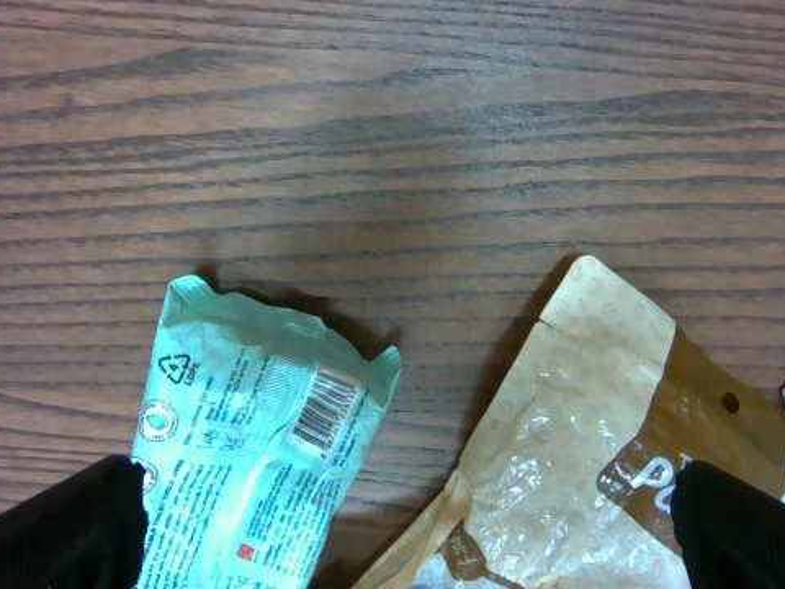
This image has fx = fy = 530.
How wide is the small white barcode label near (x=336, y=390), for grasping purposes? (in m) Close to 0.014 m.
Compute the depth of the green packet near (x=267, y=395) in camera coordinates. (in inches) 6.6 in from the camera.
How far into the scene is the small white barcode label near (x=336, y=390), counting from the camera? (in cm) Close to 16.8 cm.
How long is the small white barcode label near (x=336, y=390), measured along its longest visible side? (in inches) 1.1 in end to end.
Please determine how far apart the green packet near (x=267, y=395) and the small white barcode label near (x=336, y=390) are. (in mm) I'd say 21 mm.
